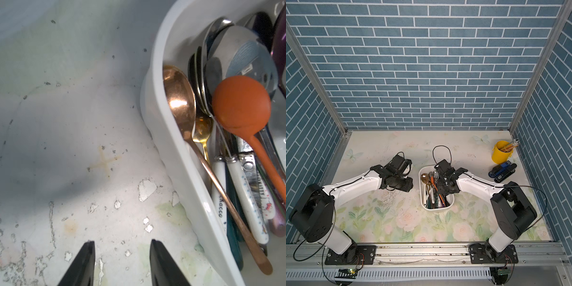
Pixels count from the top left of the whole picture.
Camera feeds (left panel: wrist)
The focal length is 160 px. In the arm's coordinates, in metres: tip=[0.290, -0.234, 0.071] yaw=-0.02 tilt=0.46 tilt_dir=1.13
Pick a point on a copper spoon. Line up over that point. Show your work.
Copper spoon: at (178, 96)
Spot straight below the gripper: (111, 202)
Error right in the picture ≈ 0.047 m
Error up in the picture ≈ 0.086 m
Picture right, in the arm's axes = (cos(yaw), sin(yaw)) = (cos(-0.02), sin(-0.02)) = (1.000, -0.020)
Picture up, in the arm's axes = (-sin(yaw), cos(yaw)) = (0.020, 1.000)
Move = error right * picture right + error up * picture up = 0.047 * (1.000, -0.020) + 0.086 * (0.020, 1.000) = (0.049, 0.085) m
Target = tip + move = (0.290, -0.234) + (0.049, 0.085) = (0.339, -0.149) m
Length of the move = sqrt(0.049^2 + 0.085^2) = 0.098 m
Lined up before the move (within 0.02 m)? 0.098 >= 0.02, so no
